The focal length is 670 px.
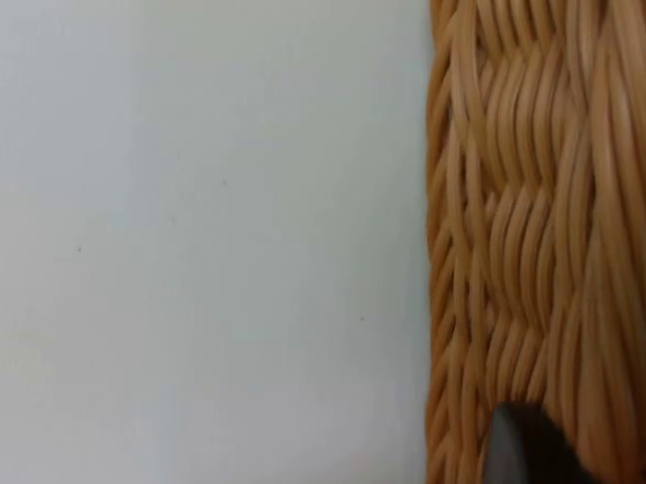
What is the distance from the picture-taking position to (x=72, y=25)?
0.144 metres

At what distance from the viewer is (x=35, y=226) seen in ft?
0.471

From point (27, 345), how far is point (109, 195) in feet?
0.121

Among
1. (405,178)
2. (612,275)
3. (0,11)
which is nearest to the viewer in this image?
(612,275)

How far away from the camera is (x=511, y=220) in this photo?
0.441 feet

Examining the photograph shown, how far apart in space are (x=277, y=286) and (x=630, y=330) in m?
0.090

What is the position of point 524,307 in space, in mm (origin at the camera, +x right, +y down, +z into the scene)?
(40, 13, 133)

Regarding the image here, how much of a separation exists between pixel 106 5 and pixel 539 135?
0.095 metres

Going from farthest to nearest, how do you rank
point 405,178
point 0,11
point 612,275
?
point 405,178 → point 0,11 → point 612,275

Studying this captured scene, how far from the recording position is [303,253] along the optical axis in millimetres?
170

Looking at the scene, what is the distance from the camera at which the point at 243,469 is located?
0.170m

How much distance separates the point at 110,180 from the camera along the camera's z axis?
149 millimetres

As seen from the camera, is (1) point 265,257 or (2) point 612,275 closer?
(2) point 612,275

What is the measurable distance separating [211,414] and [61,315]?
0.043m

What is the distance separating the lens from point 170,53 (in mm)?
154

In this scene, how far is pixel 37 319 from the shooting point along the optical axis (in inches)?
5.73

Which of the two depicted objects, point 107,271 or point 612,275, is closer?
point 612,275

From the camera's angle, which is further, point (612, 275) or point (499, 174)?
point (499, 174)

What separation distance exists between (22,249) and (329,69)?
0.271ft

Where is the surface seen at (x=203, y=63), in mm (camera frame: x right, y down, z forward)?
(-28, -41, 157)

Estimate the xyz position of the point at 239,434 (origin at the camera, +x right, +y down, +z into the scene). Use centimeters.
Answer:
(-2.1, 4.9, 16.9)

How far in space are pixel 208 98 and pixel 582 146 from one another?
0.086 meters

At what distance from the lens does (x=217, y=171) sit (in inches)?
6.27
